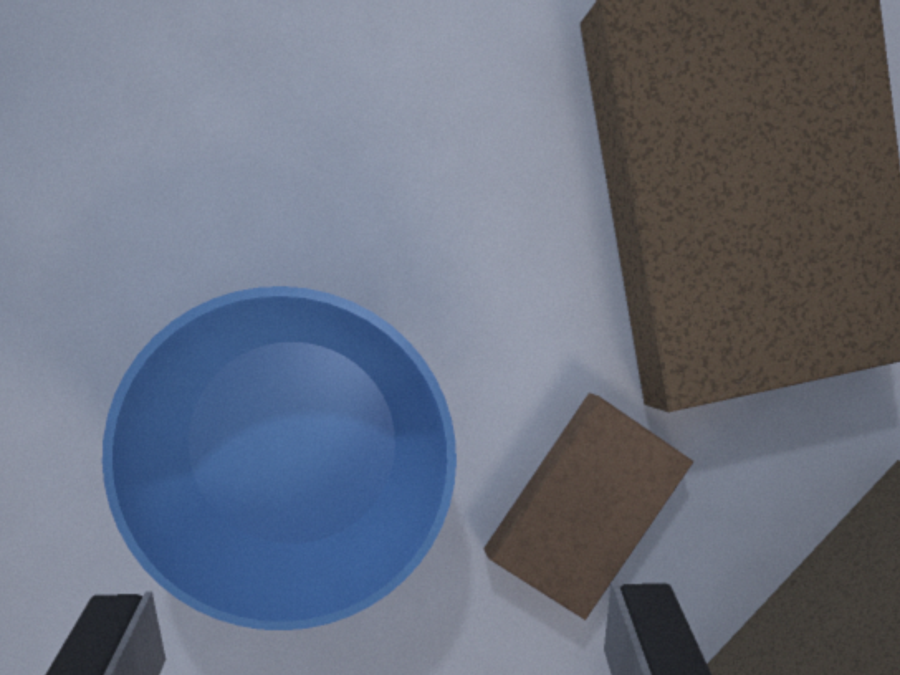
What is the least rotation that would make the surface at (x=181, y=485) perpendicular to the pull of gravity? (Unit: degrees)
49°
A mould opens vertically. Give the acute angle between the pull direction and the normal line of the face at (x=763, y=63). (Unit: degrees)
0°
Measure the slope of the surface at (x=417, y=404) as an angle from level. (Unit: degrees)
62°
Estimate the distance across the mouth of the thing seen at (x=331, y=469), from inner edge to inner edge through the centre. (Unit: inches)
3.3 inches
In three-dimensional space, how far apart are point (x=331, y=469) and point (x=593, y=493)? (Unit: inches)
3.0 inches
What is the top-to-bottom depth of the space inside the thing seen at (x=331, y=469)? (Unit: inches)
1.1 inches
